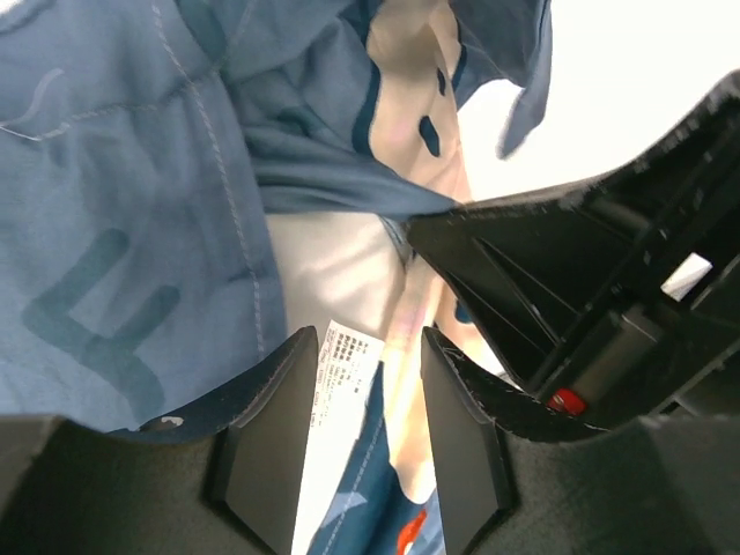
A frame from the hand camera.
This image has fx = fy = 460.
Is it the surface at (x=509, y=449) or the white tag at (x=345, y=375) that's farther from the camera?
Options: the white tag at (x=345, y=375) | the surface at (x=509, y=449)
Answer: the white tag at (x=345, y=375)
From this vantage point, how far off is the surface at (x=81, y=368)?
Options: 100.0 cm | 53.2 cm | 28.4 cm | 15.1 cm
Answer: 15.1 cm
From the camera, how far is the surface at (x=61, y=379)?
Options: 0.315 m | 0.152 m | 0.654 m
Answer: 0.152 m
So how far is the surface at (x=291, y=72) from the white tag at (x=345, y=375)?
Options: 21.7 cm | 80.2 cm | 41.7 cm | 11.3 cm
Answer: 11.3 cm
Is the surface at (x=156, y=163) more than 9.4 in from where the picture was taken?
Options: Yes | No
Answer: No
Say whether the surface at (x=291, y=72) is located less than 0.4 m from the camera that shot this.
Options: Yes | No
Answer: Yes
